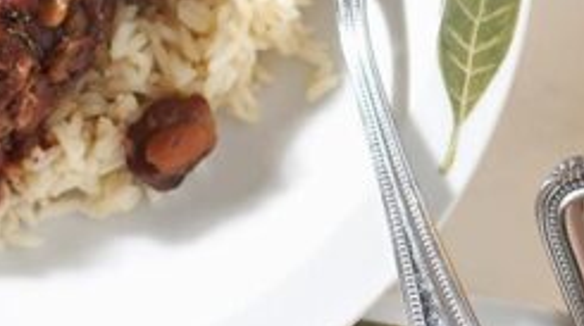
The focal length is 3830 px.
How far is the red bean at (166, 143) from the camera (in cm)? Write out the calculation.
Endpoints: (169, 94), (169, 191)
True span ≈ 2.5 cm
Span in pixels = 191 - 94 = 97 px
Depth = focal length × true span / span in pixels = 3830 × 2.5 / 97 = 98.7 cm
